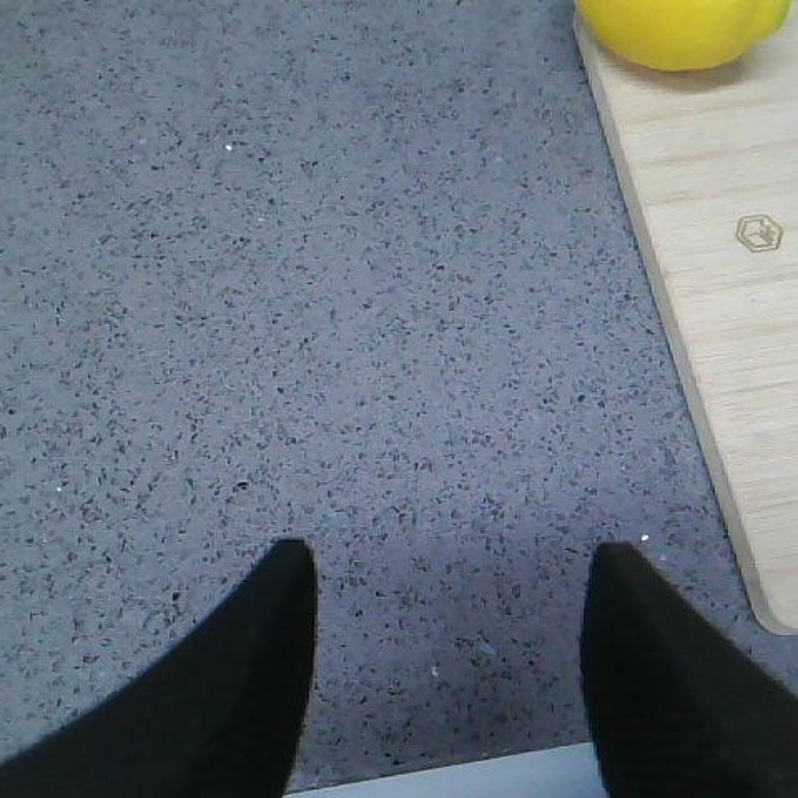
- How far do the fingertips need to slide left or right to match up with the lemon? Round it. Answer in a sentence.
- Measured sideways from the fingers, the position of the lemon is 8 cm to the right.
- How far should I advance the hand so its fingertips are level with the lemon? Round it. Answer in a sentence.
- Counting only the direction the gripper points, the lemon is ahead of the jaw tips by 23 cm.
